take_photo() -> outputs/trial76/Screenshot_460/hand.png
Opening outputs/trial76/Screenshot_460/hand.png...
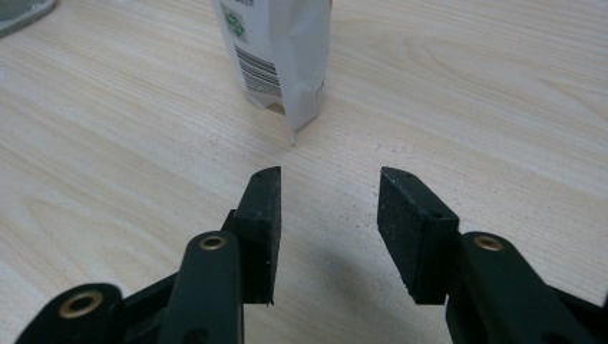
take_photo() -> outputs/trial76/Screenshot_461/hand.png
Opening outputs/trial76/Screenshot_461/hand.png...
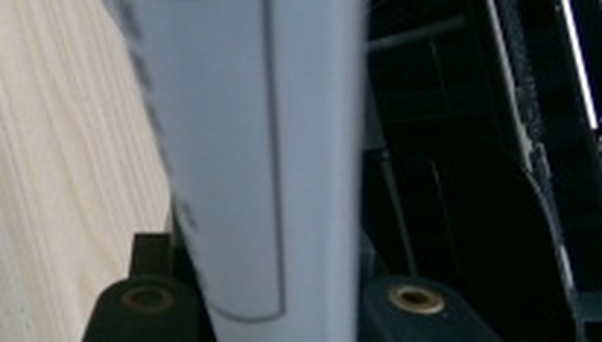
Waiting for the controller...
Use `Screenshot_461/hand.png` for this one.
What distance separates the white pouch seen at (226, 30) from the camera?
0.044 m
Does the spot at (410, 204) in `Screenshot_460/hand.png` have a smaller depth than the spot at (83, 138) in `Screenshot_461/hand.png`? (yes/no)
yes
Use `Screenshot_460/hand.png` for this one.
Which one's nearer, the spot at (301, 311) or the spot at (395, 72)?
the spot at (301, 311)
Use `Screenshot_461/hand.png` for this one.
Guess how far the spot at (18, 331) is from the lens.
0.218 m
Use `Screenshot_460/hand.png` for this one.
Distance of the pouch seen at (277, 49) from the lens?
0.112 m
